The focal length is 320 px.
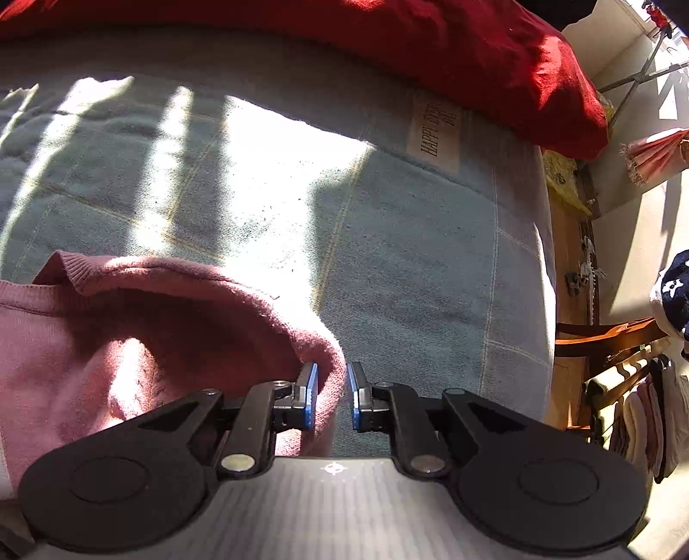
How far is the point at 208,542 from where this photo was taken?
0.04 metres

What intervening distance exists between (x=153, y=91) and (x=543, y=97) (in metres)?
0.56

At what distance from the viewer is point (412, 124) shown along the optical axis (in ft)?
1.26

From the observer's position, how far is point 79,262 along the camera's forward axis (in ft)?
0.56

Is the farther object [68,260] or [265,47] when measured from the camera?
[265,47]

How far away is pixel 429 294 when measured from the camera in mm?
326

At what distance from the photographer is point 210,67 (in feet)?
1.08

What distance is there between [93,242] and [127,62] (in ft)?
1.01

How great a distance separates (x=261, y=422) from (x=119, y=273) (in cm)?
15.7

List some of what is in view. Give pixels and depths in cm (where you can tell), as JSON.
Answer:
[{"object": "chair", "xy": [611, 336]}, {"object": "sweater", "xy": [172, 327], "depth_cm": 20.8}]

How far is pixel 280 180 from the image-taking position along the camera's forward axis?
31.4 centimetres

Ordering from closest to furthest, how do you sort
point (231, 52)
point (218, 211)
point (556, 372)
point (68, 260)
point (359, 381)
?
point (359, 381), point (68, 260), point (218, 211), point (231, 52), point (556, 372)

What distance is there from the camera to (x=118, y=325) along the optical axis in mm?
199

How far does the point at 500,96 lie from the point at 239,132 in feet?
1.25

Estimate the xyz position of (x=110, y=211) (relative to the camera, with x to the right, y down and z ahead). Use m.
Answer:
(-0.225, -0.085, 0.260)

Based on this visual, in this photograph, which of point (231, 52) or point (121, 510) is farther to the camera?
point (231, 52)

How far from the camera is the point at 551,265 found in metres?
0.42

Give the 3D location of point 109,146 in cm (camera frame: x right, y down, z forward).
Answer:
(-25.8, -17.2, 27.4)
